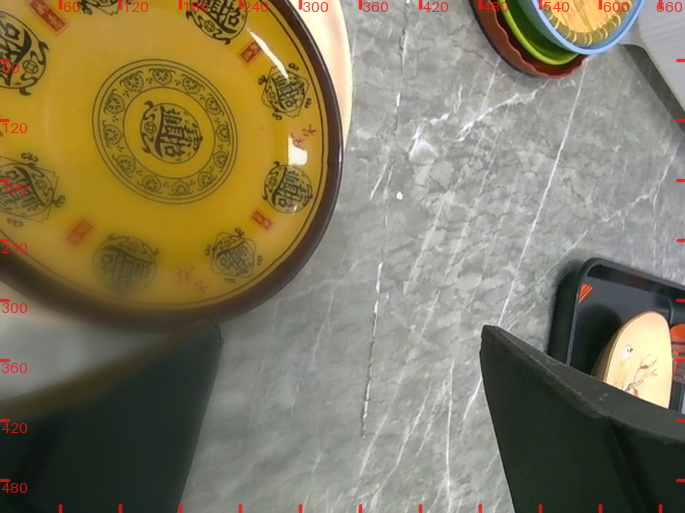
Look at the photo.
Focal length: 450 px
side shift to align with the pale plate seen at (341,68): left: 0.9 centimeters
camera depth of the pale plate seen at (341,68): 22.2 centimeters
